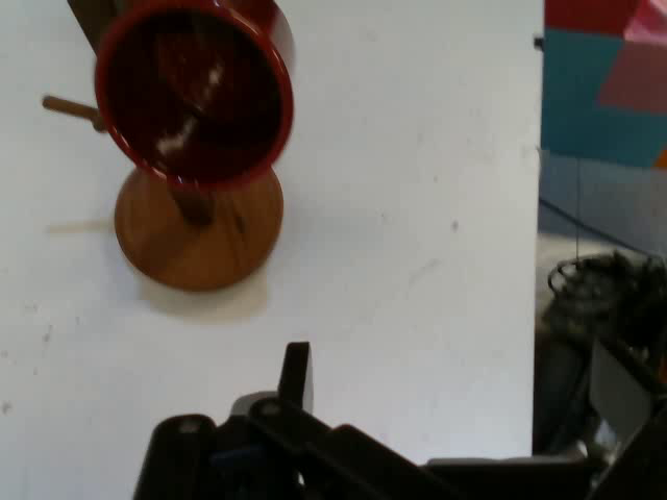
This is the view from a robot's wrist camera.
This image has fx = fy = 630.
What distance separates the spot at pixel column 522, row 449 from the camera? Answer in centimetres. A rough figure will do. approx. 47 centimetres
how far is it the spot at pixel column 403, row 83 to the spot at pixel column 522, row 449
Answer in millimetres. approx. 352 millimetres
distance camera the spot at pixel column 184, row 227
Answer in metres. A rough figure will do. approx. 0.55 metres
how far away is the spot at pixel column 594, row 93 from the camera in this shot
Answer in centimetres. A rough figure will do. approx. 108 centimetres
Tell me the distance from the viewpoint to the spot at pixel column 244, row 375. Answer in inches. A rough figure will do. approx. 20 inches
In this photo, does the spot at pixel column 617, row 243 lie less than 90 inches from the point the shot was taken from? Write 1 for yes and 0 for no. 1
